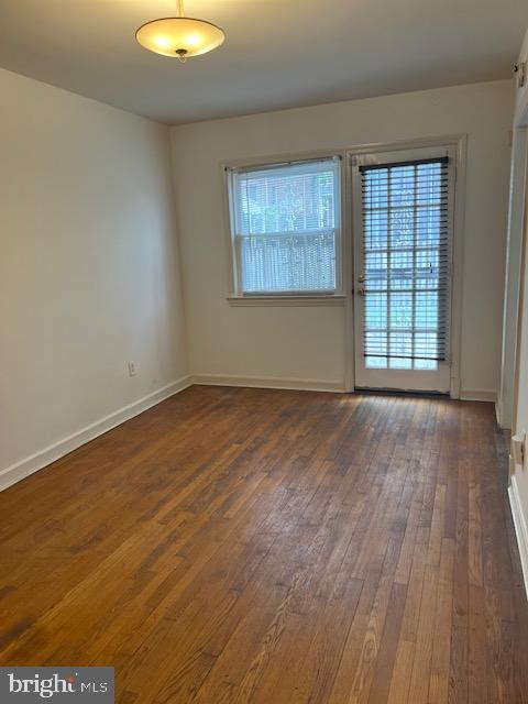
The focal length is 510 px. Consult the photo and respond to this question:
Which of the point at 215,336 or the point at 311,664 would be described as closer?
the point at 311,664

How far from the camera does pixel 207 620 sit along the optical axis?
6.18 ft

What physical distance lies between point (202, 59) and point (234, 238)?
187 cm

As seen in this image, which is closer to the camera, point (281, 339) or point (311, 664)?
point (311, 664)

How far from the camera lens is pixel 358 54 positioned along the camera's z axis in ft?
10.2

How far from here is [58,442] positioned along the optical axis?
3.52m

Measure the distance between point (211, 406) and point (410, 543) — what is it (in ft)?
8.16

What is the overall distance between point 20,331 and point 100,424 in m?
1.04

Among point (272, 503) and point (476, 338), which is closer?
point (272, 503)

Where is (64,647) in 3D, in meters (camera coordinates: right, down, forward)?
(-0.70, 1.04, 1.77)

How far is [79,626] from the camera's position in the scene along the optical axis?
1877 millimetres

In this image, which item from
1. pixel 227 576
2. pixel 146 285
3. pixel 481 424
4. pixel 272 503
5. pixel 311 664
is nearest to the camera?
pixel 311 664

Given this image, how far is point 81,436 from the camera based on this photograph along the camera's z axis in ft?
12.2

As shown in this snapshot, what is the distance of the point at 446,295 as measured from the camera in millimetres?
4227

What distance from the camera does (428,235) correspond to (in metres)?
4.19

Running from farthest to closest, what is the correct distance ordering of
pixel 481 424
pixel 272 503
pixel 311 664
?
1. pixel 481 424
2. pixel 272 503
3. pixel 311 664

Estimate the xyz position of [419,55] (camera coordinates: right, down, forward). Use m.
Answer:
(0.98, -1.87, 3.20)

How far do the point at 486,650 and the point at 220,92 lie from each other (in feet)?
12.3

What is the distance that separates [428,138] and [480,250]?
989 millimetres

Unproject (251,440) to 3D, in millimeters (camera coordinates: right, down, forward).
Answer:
(-91, 639, 3646)

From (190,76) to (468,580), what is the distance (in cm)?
335

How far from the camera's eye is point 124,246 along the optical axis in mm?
4203

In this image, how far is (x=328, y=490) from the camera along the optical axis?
2863 millimetres
